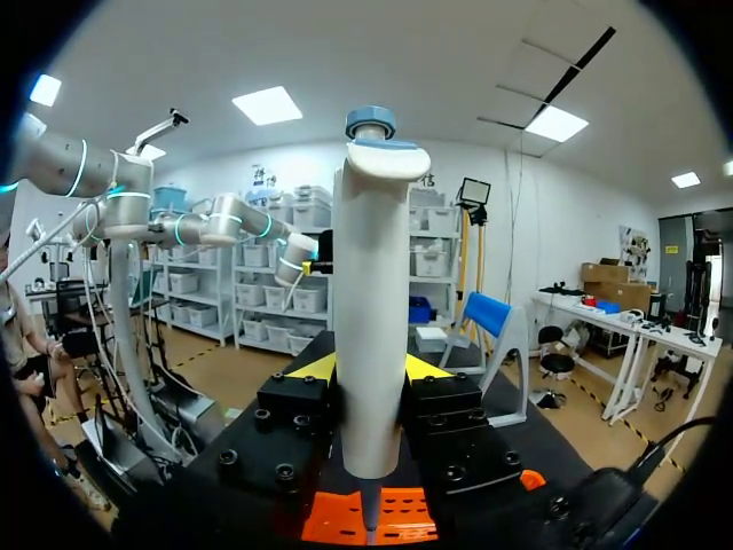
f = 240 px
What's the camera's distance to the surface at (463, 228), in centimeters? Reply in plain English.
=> The depth is 202 cm.
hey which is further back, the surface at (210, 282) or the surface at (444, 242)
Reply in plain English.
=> the surface at (210, 282)
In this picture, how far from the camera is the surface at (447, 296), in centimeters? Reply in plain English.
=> Roughly 264 cm.
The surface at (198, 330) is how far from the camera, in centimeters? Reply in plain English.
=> Looks like 244 cm.
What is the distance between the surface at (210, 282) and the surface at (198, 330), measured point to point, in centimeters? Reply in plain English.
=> About 77 cm apart.
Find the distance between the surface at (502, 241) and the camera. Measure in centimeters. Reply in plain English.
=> I'd say 260 cm.
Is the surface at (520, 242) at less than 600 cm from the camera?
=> Yep
